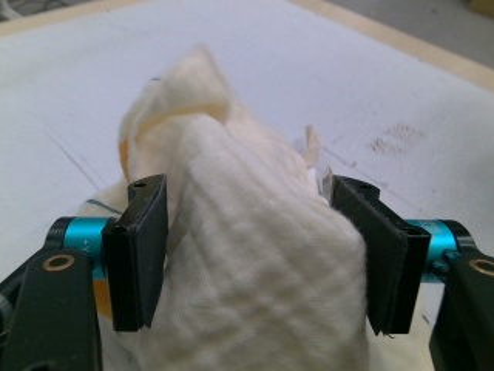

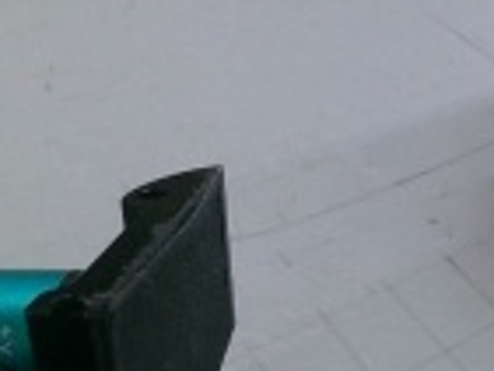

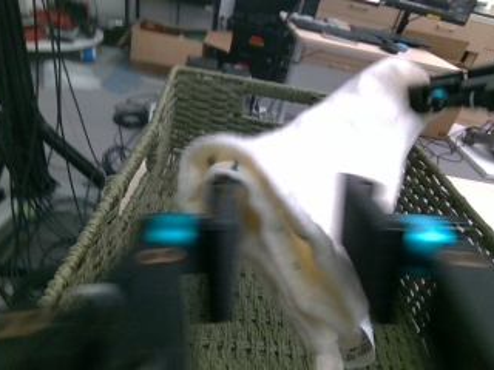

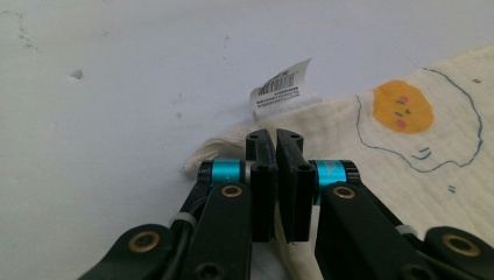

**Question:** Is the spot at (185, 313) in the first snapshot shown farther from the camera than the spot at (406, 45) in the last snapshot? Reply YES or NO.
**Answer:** NO

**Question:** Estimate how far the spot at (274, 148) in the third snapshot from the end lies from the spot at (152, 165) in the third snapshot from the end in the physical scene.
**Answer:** 3.7 cm

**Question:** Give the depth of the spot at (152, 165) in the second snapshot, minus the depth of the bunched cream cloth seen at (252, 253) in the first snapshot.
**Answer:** 15.2 cm

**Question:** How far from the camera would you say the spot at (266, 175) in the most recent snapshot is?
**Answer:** 7.6 cm

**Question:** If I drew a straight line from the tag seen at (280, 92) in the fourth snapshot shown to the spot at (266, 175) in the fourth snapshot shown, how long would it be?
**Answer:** 4.8 cm

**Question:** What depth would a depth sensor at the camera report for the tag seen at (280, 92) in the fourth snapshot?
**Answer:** 11.1 cm

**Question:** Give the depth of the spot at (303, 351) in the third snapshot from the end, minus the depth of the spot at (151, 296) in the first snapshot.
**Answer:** 10.1 cm

